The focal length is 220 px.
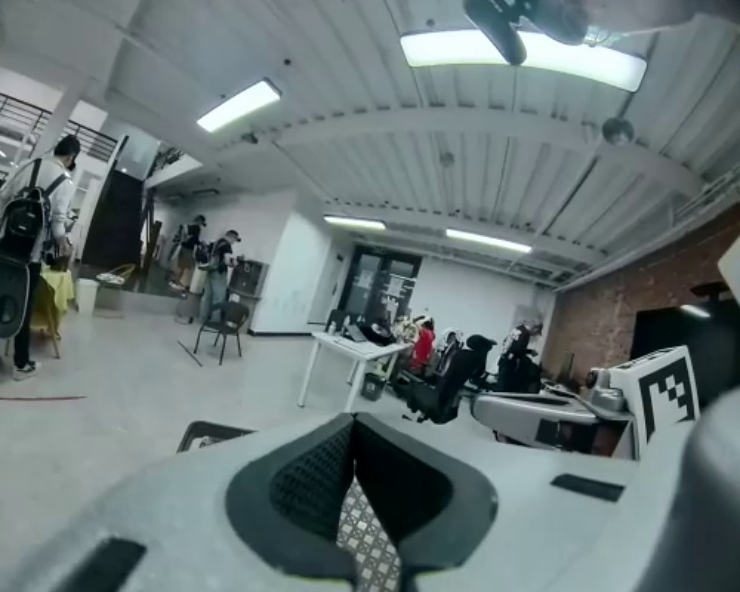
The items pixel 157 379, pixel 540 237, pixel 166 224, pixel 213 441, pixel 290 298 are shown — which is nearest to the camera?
pixel 213 441

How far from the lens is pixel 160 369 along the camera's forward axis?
4.998ft

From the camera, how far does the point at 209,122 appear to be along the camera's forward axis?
159.8 centimetres

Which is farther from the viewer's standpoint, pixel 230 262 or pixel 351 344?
pixel 230 262

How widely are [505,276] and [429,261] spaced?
5.282 ft

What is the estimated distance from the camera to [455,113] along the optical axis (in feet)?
5.024

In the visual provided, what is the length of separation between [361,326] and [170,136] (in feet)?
12.879

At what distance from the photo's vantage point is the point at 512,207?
269.6 centimetres

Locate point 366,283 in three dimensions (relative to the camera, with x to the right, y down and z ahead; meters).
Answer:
(-0.078, -0.277, 4.859)

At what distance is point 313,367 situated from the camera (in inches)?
78.91

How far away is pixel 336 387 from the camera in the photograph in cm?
274.9

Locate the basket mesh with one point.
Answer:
[364,535]

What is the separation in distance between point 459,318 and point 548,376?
2007 millimetres

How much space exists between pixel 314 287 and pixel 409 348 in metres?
2.476

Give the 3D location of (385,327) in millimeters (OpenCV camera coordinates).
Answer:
(220, 444, 3100)

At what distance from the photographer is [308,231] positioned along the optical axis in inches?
165.98

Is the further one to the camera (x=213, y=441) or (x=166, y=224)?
(x=166, y=224)

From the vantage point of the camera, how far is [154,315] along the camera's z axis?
101.34 inches
